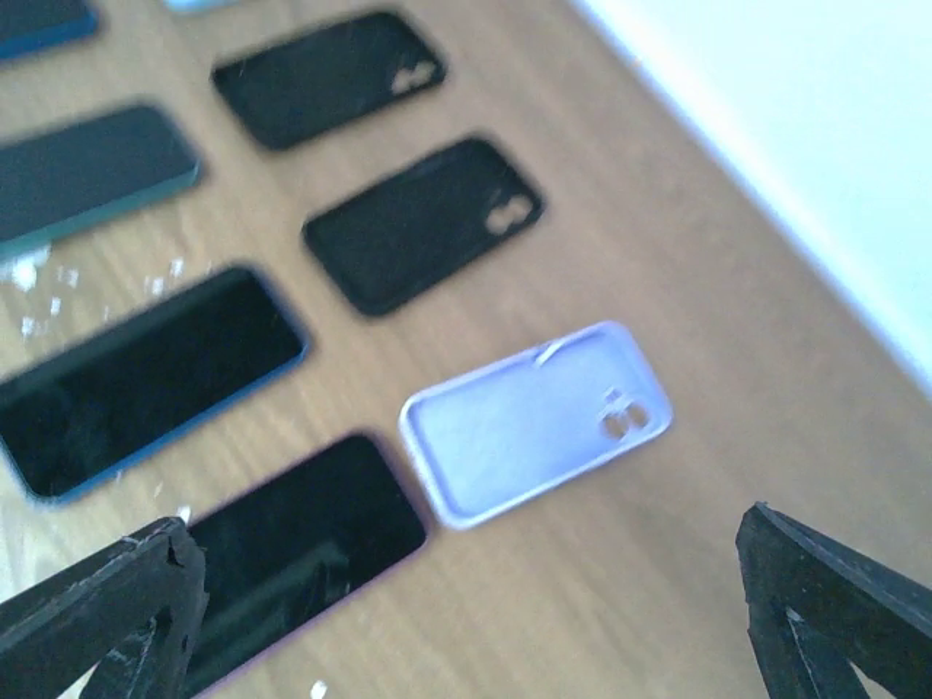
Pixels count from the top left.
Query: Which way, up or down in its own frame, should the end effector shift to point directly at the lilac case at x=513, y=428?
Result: Move the gripper down.
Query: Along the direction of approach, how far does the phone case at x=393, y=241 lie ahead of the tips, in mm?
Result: About 273 millimetres, forward only.
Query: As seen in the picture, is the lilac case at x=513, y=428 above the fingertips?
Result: Yes.
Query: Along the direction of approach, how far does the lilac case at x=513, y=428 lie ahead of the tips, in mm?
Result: About 202 millimetres, forward only.
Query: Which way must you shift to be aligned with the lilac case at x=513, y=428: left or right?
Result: Going by the photo, right.
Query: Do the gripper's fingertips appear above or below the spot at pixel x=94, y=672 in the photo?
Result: In the photo, the gripper's fingertips are above the spot at pixel x=94, y=672.
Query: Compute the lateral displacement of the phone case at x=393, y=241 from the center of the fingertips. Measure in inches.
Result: 1.8 inches to the left, approximately.
